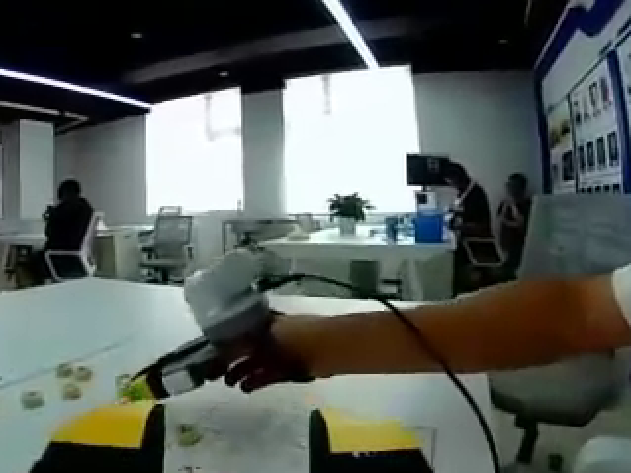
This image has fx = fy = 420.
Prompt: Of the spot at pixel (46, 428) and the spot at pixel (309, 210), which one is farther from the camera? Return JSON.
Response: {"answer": "spot at pixel (309, 210)"}

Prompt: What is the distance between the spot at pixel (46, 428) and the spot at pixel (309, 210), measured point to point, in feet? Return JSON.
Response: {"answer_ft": 16.0}

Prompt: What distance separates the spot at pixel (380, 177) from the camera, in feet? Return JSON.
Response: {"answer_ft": 16.2}

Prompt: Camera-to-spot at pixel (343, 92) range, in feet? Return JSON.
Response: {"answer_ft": 16.5}

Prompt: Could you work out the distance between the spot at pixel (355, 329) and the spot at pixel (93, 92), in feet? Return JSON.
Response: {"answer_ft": 17.9}

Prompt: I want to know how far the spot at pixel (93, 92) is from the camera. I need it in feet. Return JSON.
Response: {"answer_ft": 15.2}

